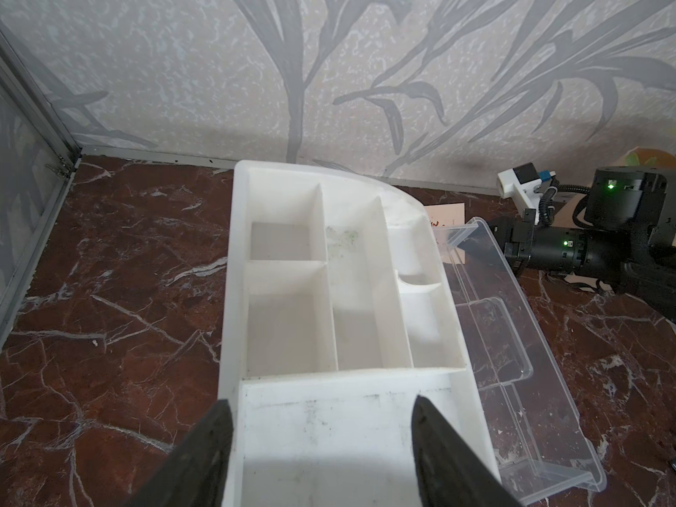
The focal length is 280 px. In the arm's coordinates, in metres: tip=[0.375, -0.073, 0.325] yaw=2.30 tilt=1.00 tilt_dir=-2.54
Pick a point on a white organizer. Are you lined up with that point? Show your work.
White organizer: at (329, 352)
Spot straight below the gripper: (287, 419)
Gap right in the picture ≈ 0.019 m
Gap up in the picture ≈ 0.032 m
Picture right, in the arm's axes = (cos(yaw), sin(yaw)) = (cos(2.30), sin(2.30)) = (-0.666, 0.746)
Picture up, in the arm's axes = (-sin(yaw), cos(yaw)) = (-0.746, -0.666)
Move = gap right × picture right + gap up × picture up = 0.019 × (-0.666, 0.746) + 0.032 × (-0.746, -0.666) = (-0.037, -0.007) m
Target = tip + move = (0.375, -0.073) + (-0.037, -0.007) = (0.338, -0.080) m
Distance to move = √((-0.037)² + (-0.007)²) = 0.038 m
Lined up (within 0.02 m)? 0.038 ≥ 0.02, so no
